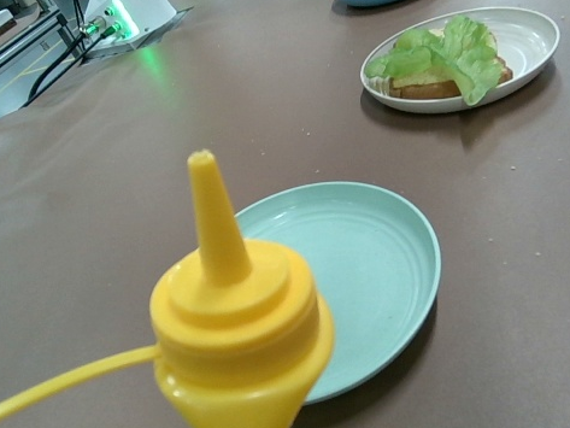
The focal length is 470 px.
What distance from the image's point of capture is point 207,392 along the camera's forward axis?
9.5 cm

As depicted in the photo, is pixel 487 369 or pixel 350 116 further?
pixel 350 116

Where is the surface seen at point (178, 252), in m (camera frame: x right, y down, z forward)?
(-0.098, 0.036, 0.436)

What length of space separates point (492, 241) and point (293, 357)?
0.268 metres

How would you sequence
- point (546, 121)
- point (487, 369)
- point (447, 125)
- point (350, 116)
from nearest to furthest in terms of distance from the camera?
point (487, 369) < point (546, 121) < point (447, 125) < point (350, 116)

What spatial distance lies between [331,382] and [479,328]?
0.316 ft

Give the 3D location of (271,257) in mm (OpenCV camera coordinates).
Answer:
(-3, 10, 105)

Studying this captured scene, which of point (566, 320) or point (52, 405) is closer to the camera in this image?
point (566, 320)

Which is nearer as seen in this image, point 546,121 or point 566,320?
point 566,320

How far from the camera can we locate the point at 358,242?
1.168 ft

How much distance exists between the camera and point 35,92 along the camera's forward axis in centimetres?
101.8

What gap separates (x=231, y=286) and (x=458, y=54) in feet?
1.431

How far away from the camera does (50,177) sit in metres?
0.659

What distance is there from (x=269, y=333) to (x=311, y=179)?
1.201 ft

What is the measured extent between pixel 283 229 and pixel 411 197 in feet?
0.360

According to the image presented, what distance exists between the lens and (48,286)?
0.464m

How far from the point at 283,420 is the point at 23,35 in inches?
76.58

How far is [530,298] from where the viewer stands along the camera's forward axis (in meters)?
0.279

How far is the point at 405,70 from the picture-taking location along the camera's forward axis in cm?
45.7

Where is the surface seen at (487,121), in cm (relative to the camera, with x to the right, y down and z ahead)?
(18.7, -8.5, 42.9)

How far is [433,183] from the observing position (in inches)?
15.33

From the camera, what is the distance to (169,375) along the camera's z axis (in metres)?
0.098

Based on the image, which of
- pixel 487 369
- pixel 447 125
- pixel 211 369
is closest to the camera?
pixel 211 369
